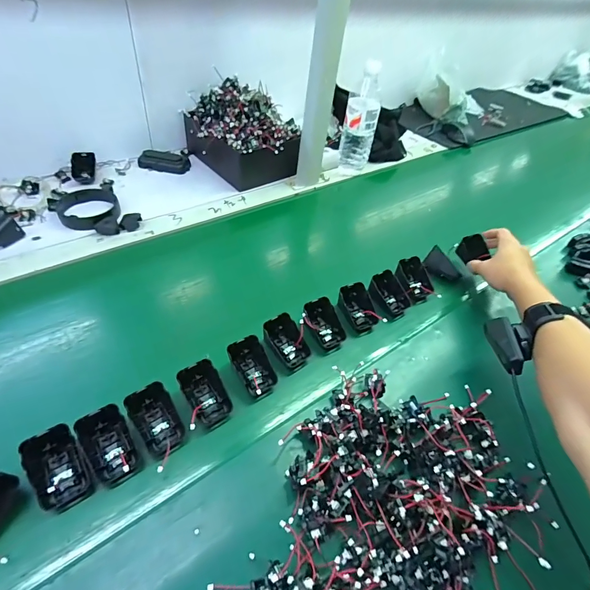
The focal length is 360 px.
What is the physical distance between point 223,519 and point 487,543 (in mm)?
259

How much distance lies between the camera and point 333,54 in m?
0.64

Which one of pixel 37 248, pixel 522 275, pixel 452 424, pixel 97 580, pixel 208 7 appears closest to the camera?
pixel 97 580

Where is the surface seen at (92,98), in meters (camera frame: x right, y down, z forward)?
(-0.398, -0.386, 0.703)

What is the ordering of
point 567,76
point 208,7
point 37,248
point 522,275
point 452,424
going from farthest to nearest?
1. point 567,76
2. point 208,7
3. point 37,248
4. point 522,275
5. point 452,424

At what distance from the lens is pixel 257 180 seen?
28.69 inches

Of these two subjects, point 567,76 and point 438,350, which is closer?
point 438,350

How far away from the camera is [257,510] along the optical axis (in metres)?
0.36

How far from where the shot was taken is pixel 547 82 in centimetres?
172.5

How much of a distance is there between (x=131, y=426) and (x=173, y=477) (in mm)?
71

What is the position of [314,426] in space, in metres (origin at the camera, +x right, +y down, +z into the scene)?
(0.021, 0.143, 0.392)

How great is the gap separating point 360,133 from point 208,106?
0.33 metres

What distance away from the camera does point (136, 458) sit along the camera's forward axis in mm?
378

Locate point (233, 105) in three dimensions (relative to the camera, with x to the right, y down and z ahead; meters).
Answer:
(-0.127, -0.390, 0.738)

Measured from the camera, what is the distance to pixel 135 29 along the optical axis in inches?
26.07

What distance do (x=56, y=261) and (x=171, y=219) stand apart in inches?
7.70

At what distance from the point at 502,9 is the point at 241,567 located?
1889mm

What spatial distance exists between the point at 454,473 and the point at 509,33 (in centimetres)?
175.6

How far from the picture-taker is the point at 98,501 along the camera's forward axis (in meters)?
0.35

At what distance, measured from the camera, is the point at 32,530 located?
0.33 m

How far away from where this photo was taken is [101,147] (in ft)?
2.48

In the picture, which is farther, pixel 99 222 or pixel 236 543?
pixel 99 222

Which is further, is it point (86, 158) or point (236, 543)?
point (86, 158)
